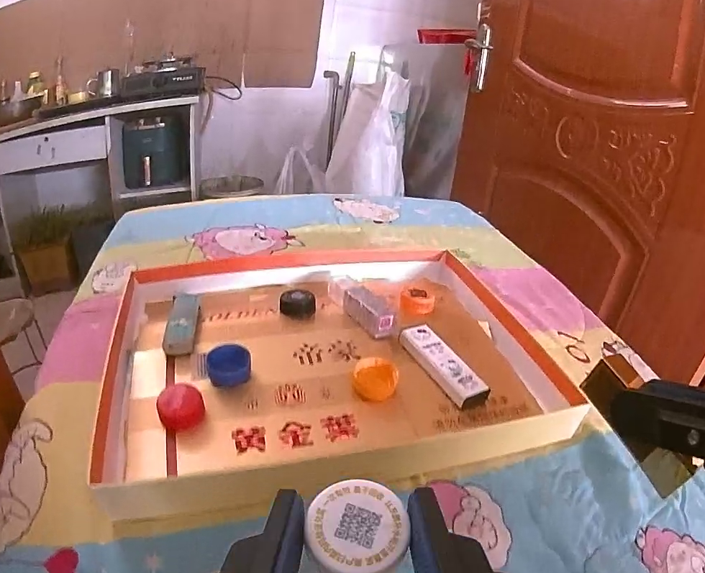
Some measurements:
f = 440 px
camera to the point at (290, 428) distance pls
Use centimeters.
25.2 cm.
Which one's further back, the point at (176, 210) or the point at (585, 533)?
The point at (176, 210).
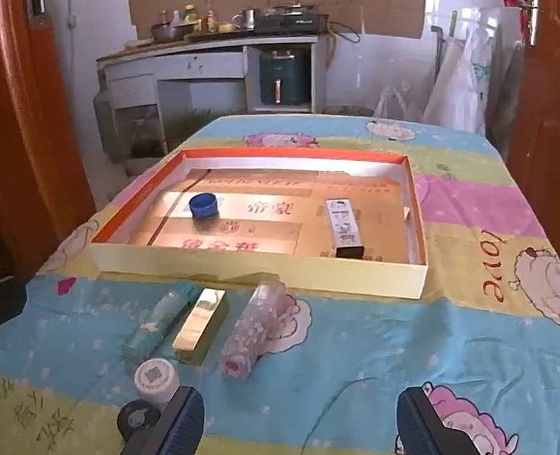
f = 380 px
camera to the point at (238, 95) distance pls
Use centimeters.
207.7 cm.
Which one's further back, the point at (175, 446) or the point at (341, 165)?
The point at (341, 165).
